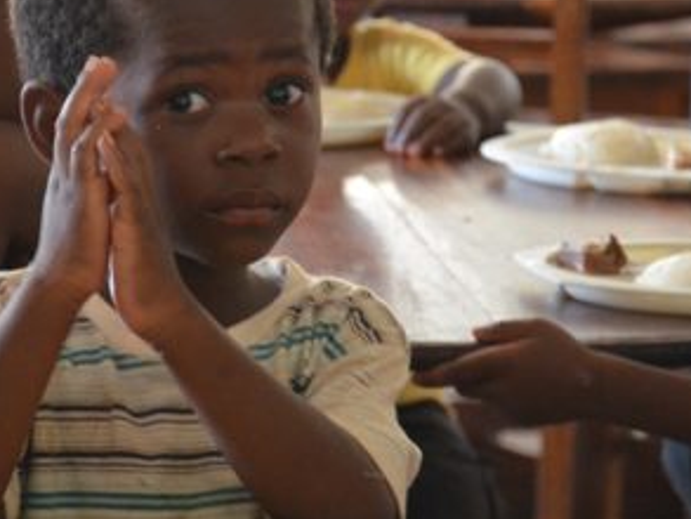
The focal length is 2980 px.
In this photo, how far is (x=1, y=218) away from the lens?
2.68 meters

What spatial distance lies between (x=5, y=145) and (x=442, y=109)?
802mm

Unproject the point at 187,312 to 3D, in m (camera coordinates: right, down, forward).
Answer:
(-0.10, 0.03, 1.89)

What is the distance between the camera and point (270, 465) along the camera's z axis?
1.91 metres

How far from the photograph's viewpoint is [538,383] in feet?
8.04

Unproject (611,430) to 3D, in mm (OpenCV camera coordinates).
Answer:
(334, 214, 3755)

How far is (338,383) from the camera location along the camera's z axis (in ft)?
6.77

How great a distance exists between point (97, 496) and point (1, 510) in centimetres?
7

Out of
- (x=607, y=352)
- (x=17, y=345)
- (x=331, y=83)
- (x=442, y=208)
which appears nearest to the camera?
(x=17, y=345)

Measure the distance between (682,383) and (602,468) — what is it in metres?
1.25

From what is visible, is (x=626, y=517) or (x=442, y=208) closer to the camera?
(x=442, y=208)

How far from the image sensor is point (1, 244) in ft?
8.81

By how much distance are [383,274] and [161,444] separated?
74cm

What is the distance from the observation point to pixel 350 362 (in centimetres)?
208

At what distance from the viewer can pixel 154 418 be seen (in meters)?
2.02

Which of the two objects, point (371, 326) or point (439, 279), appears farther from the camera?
point (439, 279)

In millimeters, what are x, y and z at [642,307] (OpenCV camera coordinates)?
(261, 42, 2634)

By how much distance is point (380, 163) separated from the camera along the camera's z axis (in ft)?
11.0

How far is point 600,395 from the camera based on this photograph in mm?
2517

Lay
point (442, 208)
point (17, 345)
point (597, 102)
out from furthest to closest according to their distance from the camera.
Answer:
point (597, 102)
point (442, 208)
point (17, 345)

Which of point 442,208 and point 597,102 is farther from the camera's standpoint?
point 597,102

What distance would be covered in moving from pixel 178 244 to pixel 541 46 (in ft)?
7.71

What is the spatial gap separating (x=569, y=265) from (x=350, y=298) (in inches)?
25.4
